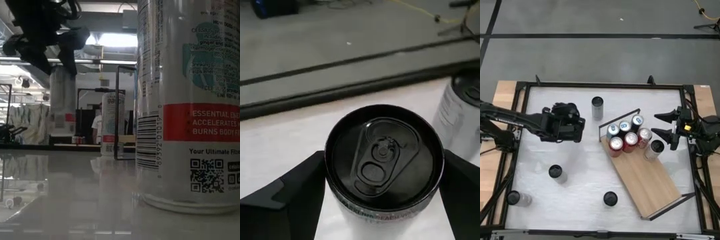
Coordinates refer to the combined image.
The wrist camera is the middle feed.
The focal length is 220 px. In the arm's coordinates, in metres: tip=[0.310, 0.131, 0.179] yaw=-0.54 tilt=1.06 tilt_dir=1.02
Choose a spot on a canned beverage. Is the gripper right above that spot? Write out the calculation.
Canned beverage: pixel (381, 157)
Where the gripper would land: (376, 159)
Gap right in the picture ≈ 0.001 m
Gap up in the picture ≈ -0.005 m
Picture right, in the arm's axes = (cos(yaw), sin(yaw)) = (cos(-0.54), sin(-0.54)) = (0.858, -0.514)
Picture up, in the arm's axes = (-sin(yaw), cos(yaw)) = (0.514, 0.858)
Move = gap right * picture right + gap up * picture up = 0.001 * (0.858, -0.514) + (-0.005) * (0.514, 0.858) = (-0.002, -0.005) m
Goal = tip + move = (0.310, 0.131) + (-0.002, -0.005) = (0.308, 0.126) m
Distance to move = sqrt((-0.002)^2 + (-0.005)^2) = 0.005 m
Lined up (within 0.02 m)? 0.005 < 0.02, so yes
